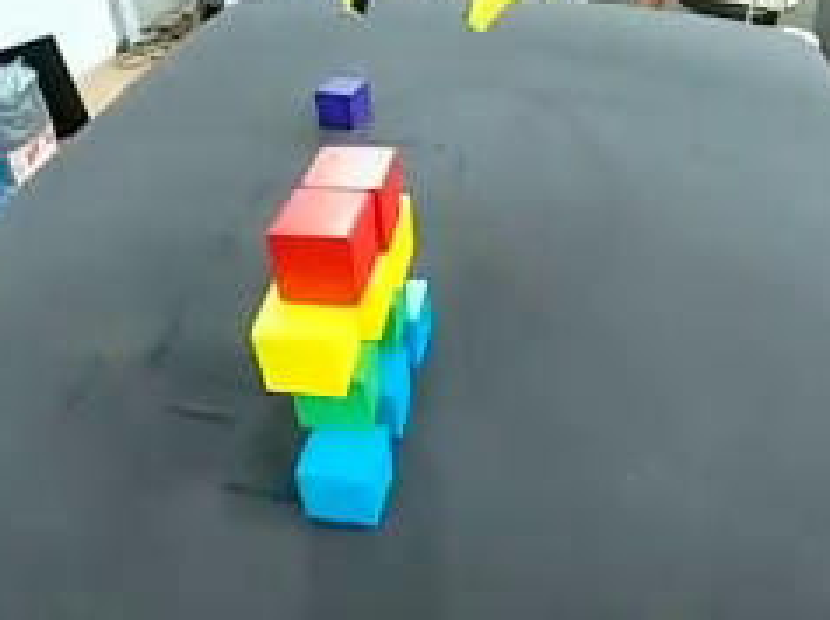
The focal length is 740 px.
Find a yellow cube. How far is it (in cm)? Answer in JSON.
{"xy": [302, 341], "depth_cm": 25.1}
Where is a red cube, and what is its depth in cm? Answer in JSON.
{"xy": [327, 229], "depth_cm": 24.1}
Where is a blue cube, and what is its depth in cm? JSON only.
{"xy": [341, 471], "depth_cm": 28.2}
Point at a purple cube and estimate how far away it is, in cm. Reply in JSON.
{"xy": [341, 103], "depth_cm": 51.8}
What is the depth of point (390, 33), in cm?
68.1
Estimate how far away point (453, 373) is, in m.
0.354
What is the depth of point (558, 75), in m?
0.588
